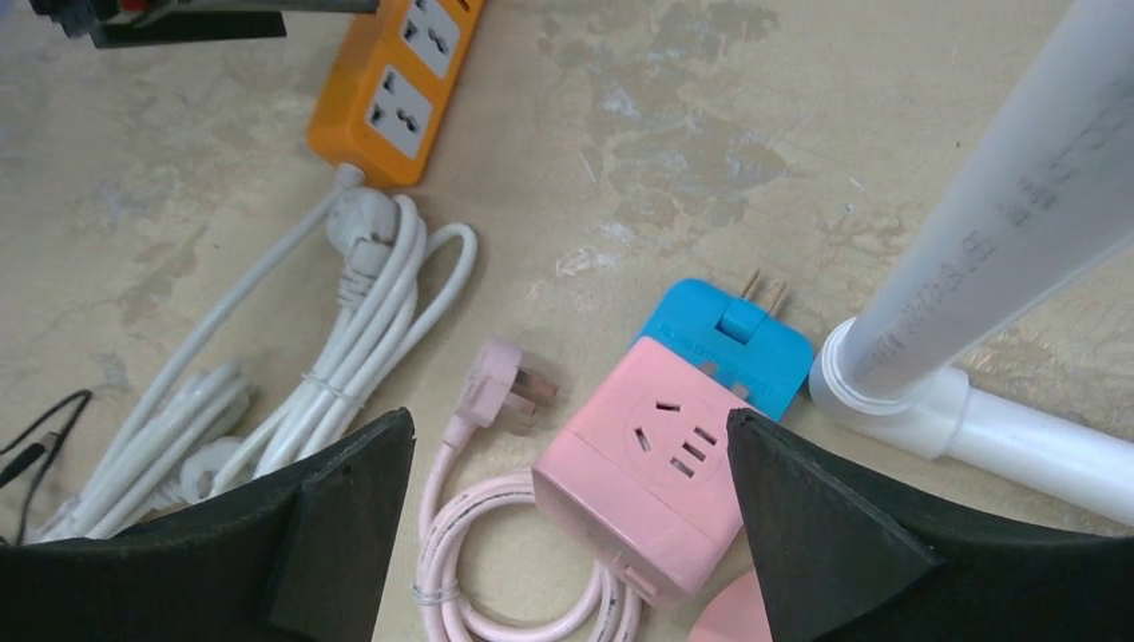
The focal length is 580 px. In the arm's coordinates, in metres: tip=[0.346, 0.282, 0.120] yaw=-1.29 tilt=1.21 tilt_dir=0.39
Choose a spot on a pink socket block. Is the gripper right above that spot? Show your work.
Pink socket block: at (631, 478)
Spot straight below the gripper: (595, 450)
Error right in the image ≈ 0.010 m
Error up in the image ≈ -0.008 m
Image right, in the arm's axes = (cos(yaw), sin(yaw)) = (cos(-1.29), sin(-1.29)) = (0.277, -0.961)
Image up, in the arm's axes = (-sin(yaw), cos(yaw)) = (0.961, 0.277)
Move = error right · image right + error up · image up = 0.010 · (0.277, -0.961) + (-0.008) · (0.961, 0.277) = (-0.005, -0.012) m
New position = tip + move = (0.346, 0.282) + (-0.005, -0.012) = (0.341, 0.270) m
Distance to move = √((-0.005)² + (-0.012)²) = 0.013 m
Lined up (within 0.02 m)? 0.013 < 0.02, so yes
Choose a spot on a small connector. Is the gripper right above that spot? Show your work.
Small connector: at (506, 388)
Spot straight below the gripper: (595, 450)
Error right in the image ≈ -0.045 m
Error up in the image ≈ 0.034 m
Image right, in the arm's axes = (cos(yaw), sin(yaw)) = (cos(-1.29), sin(-1.29)) = (0.277, -0.961)
Image up, in the arm's axes = (-sin(yaw), cos(yaw)) = (0.961, 0.277)
Move = error right · image right + error up · image up = -0.045 · (0.277, -0.961) + 0.034 · (0.961, 0.277) = (0.020, 0.053) m
New position = tip + move = (0.346, 0.282) + (0.020, 0.053) = (0.366, 0.335) m
Distance to move = √(0.020² + 0.053²) = 0.057 m
Lined up (within 0.02 m)? 0.057 ≥ 0.02, so no
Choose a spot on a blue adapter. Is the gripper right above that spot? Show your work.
Blue adapter: at (718, 331)
Spot straight below the gripper: (595, 450)
Error right in the image ≈ 0.039 m
Error up in the image ≈ 0.055 m
Image right, in the arm's axes = (cos(yaw), sin(yaw)) = (cos(-1.29), sin(-1.29)) = (0.277, -0.961)
Image up, in the arm's axes = (-sin(yaw), cos(yaw)) = (0.961, 0.277)
Move = error right · image right + error up · image up = 0.039 · (0.277, -0.961) + 0.055 · (0.961, 0.277) = (0.064, -0.022) m
New position = tip + move = (0.346, 0.282) + (0.064, -0.022) = (0.410, 0.260) m
Distance to move = √(0.064² + (-0.022)²) = 0.068 m
Lined up (within 0.02 m)? 0.068 ≥ 0.02, so no
